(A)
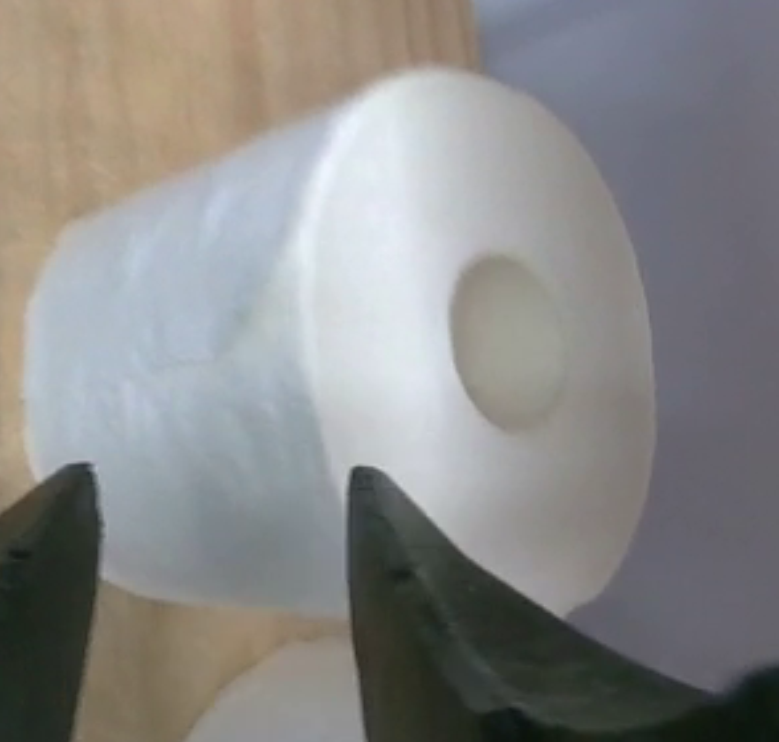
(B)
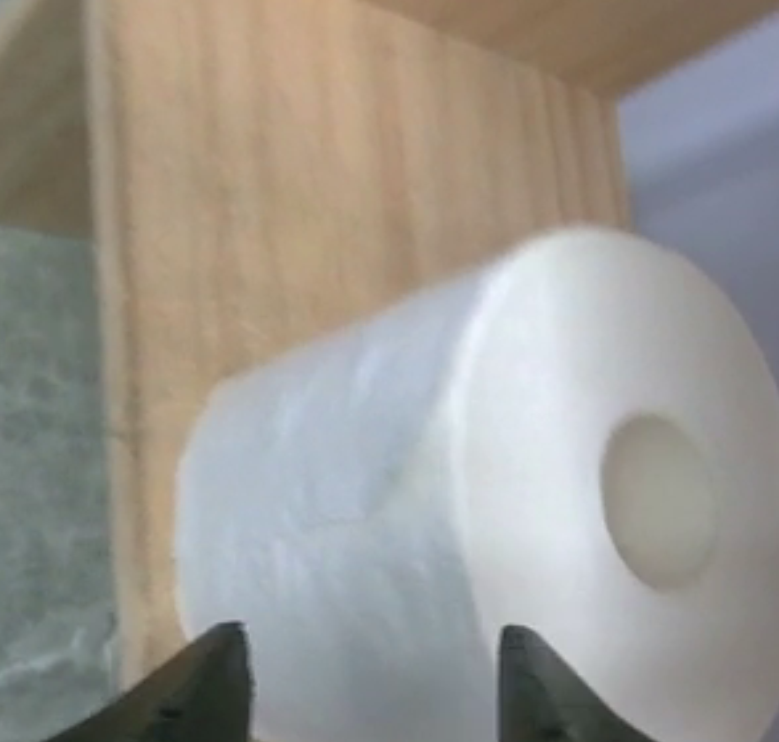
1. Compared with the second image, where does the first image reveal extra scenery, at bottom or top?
bottom
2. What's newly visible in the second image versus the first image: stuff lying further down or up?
up
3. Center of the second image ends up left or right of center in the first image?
left
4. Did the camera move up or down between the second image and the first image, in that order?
down
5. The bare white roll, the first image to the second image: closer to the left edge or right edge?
right edge
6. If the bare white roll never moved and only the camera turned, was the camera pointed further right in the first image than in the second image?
yes
